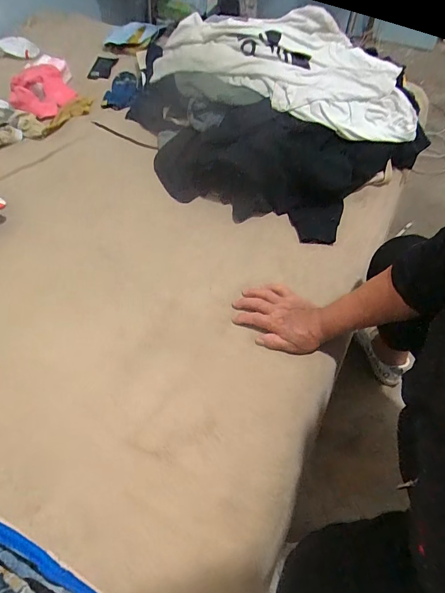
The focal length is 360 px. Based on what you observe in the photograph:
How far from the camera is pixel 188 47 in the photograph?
894 mm

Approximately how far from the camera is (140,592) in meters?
0.441

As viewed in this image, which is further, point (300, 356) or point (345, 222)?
point (345, 222)

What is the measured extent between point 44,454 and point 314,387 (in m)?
0.443

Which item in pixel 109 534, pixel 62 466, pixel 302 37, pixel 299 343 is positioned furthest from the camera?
pixel 302 37

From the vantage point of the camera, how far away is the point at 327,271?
0.746 metres

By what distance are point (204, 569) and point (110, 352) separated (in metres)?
0.360

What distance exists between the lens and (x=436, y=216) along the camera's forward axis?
4.085ft

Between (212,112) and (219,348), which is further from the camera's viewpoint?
(212,112)

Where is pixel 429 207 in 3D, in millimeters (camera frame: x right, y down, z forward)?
(739, -318, 1275)

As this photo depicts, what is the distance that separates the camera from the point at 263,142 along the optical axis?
0.873 metres

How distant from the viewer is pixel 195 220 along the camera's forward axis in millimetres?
849

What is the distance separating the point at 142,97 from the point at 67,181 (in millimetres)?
346

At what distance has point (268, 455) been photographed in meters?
0.543

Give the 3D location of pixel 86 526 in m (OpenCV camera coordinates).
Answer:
(-0.189, 0.320, 0.490)

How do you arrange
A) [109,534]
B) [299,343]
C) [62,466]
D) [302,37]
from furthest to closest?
1. [302,37]
2. [299,343]
3. [62,466]
4. [109,534]

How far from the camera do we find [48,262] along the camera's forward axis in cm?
79.8

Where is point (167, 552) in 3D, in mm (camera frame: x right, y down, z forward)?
(-73, 340, 466)

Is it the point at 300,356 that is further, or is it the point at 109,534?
the point at 300,356

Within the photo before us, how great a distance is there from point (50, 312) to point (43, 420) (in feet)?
0.751

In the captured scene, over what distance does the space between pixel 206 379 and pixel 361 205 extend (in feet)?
1.738

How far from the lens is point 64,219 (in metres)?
0.868

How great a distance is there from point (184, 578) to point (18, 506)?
25.4 centimetres
